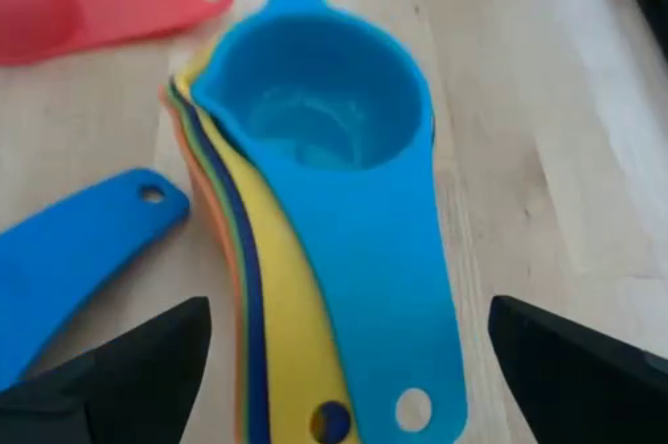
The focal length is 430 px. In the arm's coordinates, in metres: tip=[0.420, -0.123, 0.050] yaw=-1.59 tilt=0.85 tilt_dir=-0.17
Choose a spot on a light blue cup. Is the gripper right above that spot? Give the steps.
Light blue cup: pixel (326, 119)
Where the gripper would land: (348, 313)
Gap right in the picture ≈ -0.003 m
Gap up in the picture ≈ 0.068 m
Picture right, in the arm's axes = (cos(yaw), sin(yaw)) = (cos(-1.59), sin(-1.59)) = (-0.019, -1.000)
Picture up, in the arm's axes = (-sin(yaw), cos(yaw)) = (1.000, -0.019)
Move = gap right * picture right + gap up * picture up = -0.003 * (-0.019, -1.000) + 0.068 * (1.000, -0.019) = (0.068, 0.002) m
Target = tip + move = (0.420, -0.123) + (0.068, 0.002) = (0.488, -0.121) m
Length of the move = sqrt(0.068^2 + 0.002^2) = 0.068 m
Lined up (within 0.02 m)? 0.068 >= 0.02, so no
